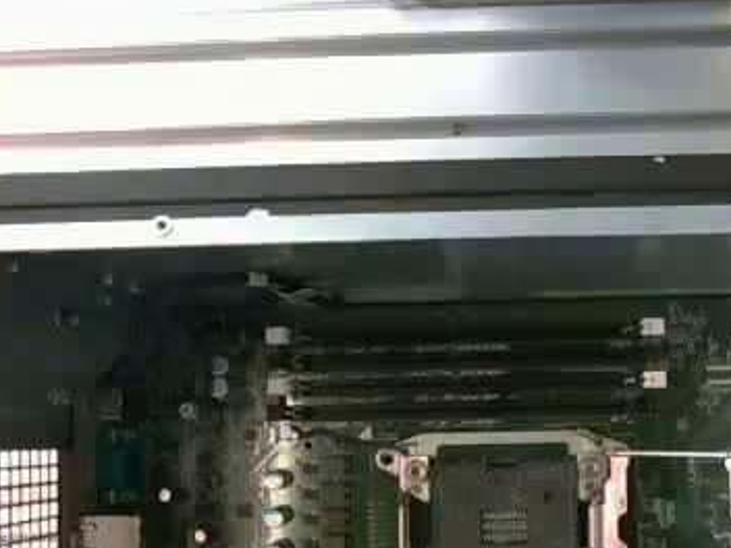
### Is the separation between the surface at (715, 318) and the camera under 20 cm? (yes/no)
No.

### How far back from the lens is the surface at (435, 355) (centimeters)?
The range from the camera to the surface at (435, 355) is 33.4 cm.

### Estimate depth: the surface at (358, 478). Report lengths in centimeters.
The distance between the lens and the surface at (358, 478) is 33.0 cm.

